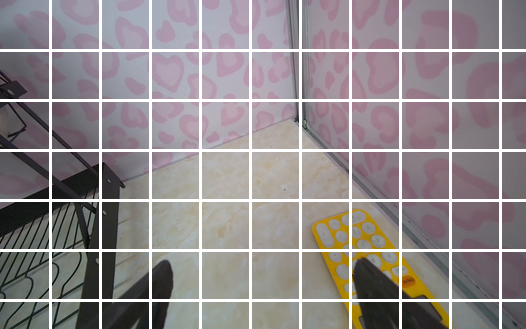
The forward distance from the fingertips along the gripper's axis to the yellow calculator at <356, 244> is 108 millimetres.
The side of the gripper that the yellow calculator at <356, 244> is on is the right.
